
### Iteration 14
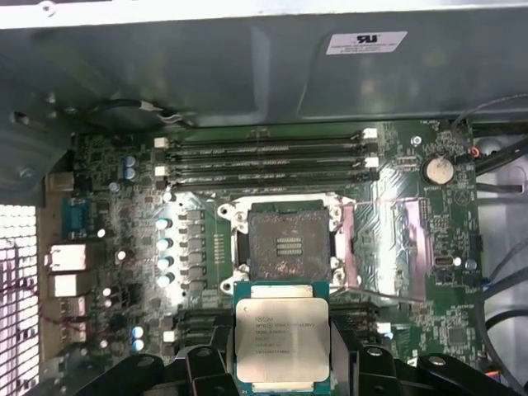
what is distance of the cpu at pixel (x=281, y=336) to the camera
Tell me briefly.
Close to 14 cm.
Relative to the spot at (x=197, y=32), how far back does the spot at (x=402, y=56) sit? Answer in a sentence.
Depth difference is 4 cm.
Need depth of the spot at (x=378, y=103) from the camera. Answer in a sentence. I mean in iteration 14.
The spot at (x=378, y=103) sits about 21 cm away.
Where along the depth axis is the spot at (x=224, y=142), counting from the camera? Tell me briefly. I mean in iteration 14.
About 25 cm from the camera.

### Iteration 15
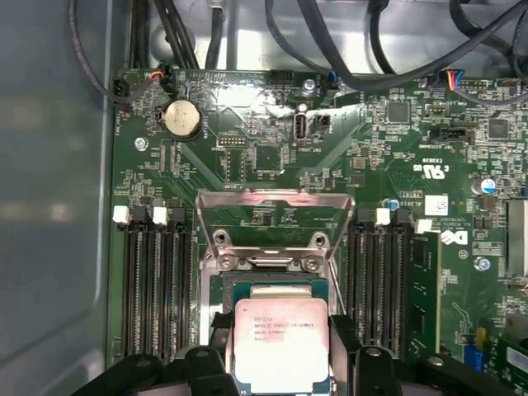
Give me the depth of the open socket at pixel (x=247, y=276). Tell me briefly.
Somewhere near 15 cm.
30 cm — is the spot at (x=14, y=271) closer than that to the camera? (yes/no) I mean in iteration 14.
Yes.
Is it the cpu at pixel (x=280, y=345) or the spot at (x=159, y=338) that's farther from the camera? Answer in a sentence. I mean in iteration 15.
The spot at (x=159, y=338), it's more distant.
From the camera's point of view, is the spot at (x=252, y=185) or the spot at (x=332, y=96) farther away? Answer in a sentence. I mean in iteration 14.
That would be the spot at (x=252, y=185).
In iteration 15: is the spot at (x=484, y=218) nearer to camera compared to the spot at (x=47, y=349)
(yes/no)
No.
